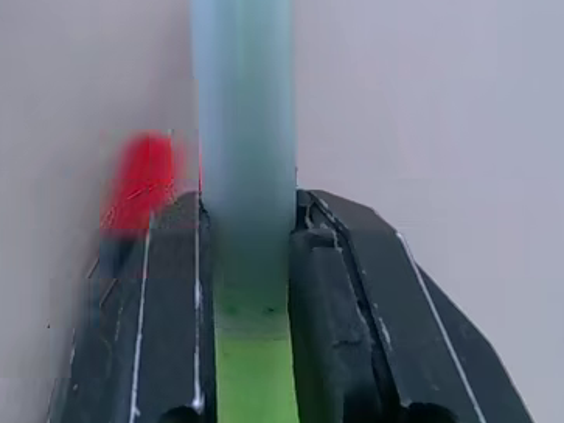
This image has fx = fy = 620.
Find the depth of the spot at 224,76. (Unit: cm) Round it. 8
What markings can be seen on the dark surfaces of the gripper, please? Thin, pale lines
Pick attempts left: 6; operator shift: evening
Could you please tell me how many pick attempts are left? 6 pick attempts
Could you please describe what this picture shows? A dark gripper is seen close up against a plain pale background, with a long bluish-green strip running between its jaws and a blurry red shape to the left.
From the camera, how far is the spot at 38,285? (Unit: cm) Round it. 16
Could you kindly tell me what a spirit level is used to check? Whether a surface is level or plumb
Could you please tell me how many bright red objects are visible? There is one bright red object.
